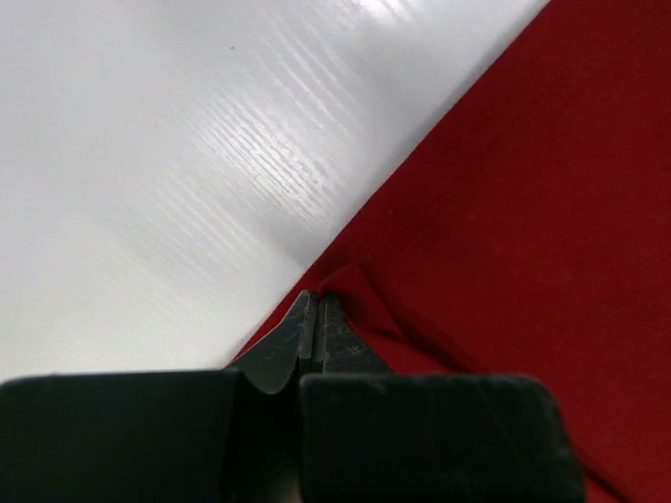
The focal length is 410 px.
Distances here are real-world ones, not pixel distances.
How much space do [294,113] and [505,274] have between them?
0.091 meters

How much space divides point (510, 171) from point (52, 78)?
6.28 inches

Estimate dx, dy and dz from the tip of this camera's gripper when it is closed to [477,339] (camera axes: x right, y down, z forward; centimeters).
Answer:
(5.8, 1.5, 0.5)

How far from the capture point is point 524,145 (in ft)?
0.414

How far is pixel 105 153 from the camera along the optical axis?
0.496 ft

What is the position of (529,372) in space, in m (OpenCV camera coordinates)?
(0.075, 0.045, 0.160)

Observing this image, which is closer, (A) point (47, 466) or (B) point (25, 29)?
(A) point (47, 466)

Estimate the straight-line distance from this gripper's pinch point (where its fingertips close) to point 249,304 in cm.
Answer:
3.7

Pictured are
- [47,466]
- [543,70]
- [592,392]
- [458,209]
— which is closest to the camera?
[47,466]

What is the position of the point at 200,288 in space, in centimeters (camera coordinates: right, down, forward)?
(-5.7, 1.3, 16.9)

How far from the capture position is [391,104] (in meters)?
0.128

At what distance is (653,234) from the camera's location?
5.25 inches

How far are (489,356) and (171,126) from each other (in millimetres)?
144

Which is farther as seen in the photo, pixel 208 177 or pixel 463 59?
pixel 208 177

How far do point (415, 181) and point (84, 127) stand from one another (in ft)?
0.397

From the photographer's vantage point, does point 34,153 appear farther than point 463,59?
Yes

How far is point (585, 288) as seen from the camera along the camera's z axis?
0.472 feet

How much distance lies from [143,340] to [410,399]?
183mm

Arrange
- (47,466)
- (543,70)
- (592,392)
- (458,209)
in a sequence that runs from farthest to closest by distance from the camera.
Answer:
(592,392), (458,209), (543,70), (47,466)

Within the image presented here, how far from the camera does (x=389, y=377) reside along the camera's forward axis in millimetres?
35

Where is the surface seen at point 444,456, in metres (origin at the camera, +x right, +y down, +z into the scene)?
(0.008, 0.015, 0.030)

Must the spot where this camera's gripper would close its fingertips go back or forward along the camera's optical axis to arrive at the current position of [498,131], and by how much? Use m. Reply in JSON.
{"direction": "back", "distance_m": 0.024}

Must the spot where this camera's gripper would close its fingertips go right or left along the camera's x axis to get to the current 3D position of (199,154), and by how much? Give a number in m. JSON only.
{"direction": "left", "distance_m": 0.044}

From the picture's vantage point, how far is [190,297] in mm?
172

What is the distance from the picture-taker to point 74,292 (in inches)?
7.15

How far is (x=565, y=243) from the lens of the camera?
138 mm

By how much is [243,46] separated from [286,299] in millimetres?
90
